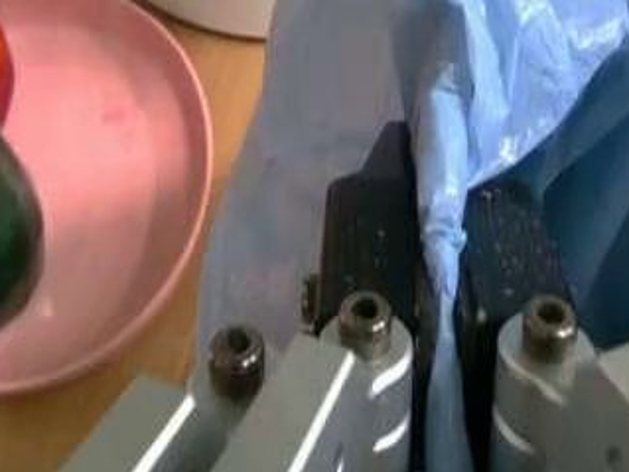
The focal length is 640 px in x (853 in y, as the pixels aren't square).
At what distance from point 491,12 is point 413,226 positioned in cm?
3.3

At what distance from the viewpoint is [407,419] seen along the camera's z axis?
0.300ft

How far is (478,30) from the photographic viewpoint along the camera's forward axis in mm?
106

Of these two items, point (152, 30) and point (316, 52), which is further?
point (152, 30)

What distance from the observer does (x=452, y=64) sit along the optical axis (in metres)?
0.106

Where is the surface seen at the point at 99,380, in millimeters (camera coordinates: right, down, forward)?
(-121, 60, 383)

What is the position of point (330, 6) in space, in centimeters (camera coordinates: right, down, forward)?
(0.4, -3.8, 13.8)

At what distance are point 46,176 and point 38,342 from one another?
0.082 m

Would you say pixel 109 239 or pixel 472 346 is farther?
pixel 109 239

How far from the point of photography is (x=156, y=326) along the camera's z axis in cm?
39.5

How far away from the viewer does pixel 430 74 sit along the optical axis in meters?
0.107

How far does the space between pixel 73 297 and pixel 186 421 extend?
328mm

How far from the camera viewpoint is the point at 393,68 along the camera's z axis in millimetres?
125

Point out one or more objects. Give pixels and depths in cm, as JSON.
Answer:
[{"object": "pink dish", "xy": [127, 176], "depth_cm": 41.6}]

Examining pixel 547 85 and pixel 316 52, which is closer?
pixel 547 85

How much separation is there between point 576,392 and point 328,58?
3.18 inches

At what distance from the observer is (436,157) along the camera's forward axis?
101mm

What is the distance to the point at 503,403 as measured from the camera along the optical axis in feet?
0.285
